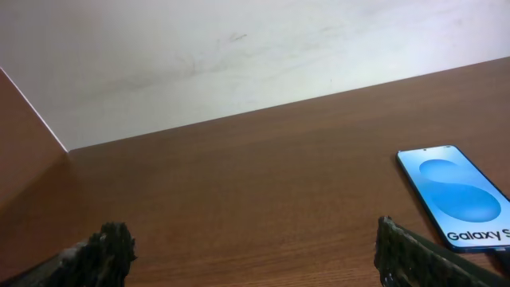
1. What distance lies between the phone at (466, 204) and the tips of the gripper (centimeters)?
I'd put it at 28.4 centimeters.
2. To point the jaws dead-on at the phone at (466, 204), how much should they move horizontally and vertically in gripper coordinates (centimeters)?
You'd move 22.2 centimeters right and 10.3 centimeters down.
